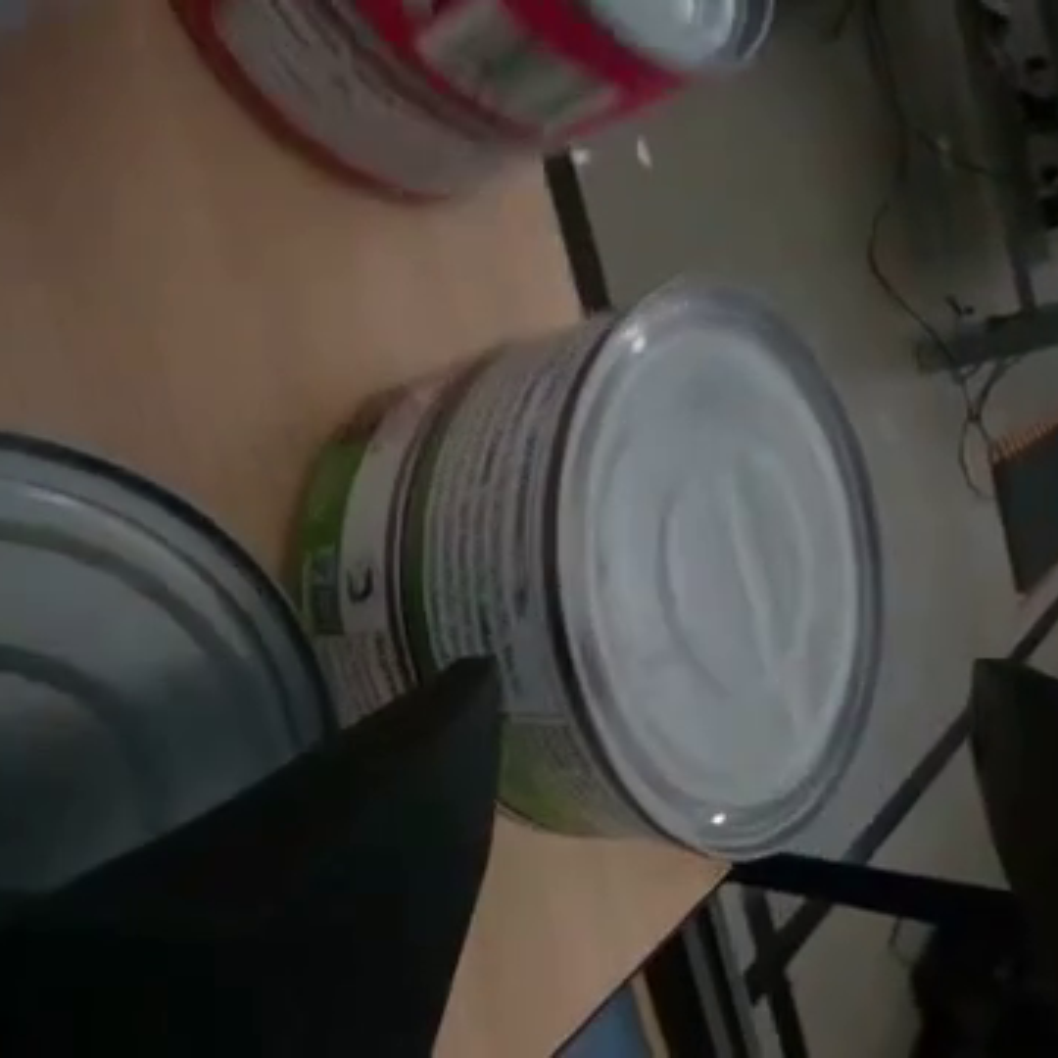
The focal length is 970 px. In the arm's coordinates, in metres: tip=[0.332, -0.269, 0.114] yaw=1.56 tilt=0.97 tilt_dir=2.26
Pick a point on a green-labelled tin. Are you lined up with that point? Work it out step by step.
Green-labelled tin: at (639, 559)
Spot straight below the gripper: (642, 702)
Gap right in the picture ≈ -0.002 m
Gap up in the picture ≈ 0.017 m
Picture right, in the arm's axes = (cos(yaw), sin(yaw)) = (cos(1.56), sin(1.56)) = (0.011, 1.000)
Picture up, in the arm's axes = (-sin(yaw), cos(yaw)) = (-1.000, 0.011)
Move = gap right · picture right + gap up · picture up = -0.002 · (0.011, 1.000) + 0.017 · (-1.000, 0.011) = (-0.017, -0.002) m
Goal = tip + move = (0.332, -0.269) + (-0.017, -0.002) = (0.315, -0.271) m
Distance to move = √((-0.017)² + (-0.002)²) = 0.017 m
Lined up (within 0.02 m)? 0.017 < 0.02, so yes
